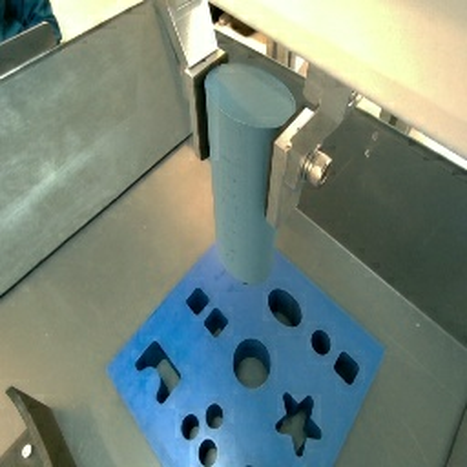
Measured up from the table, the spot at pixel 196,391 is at 1.9 in.
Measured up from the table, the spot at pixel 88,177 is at 1.4 in.
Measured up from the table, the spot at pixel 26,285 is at 0.0 in.
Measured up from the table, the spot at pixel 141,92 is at 2.8 in.
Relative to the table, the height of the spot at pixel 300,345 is 1.9 in.
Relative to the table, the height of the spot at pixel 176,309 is 1.9 in.
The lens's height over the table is 14.6 in.
